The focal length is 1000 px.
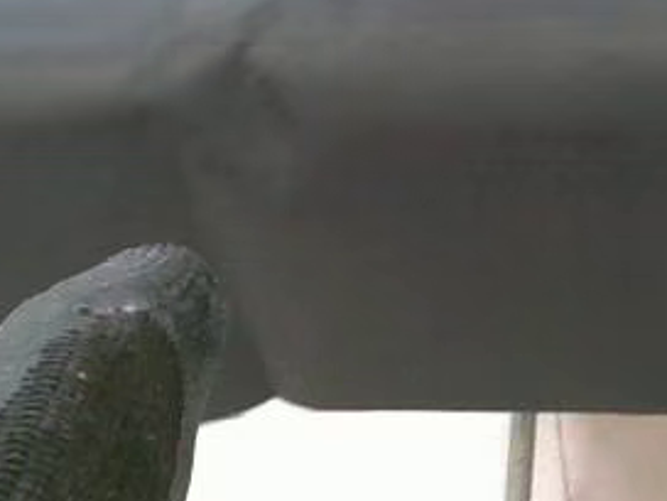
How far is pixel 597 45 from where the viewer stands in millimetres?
222

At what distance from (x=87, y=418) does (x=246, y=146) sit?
0.178 meters

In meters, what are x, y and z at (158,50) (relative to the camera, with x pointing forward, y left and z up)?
(0.257, 0.044, 0.051)

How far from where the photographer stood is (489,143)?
0.230m

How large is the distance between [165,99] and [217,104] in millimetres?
13

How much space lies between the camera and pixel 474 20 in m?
0.232

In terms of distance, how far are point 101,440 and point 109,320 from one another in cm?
1.0

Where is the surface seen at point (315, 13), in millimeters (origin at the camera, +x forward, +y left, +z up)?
(247, 4, 59)

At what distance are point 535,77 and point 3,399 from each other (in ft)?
0.574

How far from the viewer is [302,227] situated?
0.848 ft

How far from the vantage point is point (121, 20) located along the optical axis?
0.868ft

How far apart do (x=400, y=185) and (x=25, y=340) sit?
16.9 centimetres

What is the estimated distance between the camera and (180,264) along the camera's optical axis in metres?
0.097

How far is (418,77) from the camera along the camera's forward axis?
234 millimetres

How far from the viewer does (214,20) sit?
254mm

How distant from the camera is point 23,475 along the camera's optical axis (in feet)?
0.226

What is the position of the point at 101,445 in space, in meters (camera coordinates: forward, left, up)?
(0.076, 0.016, -0.014)
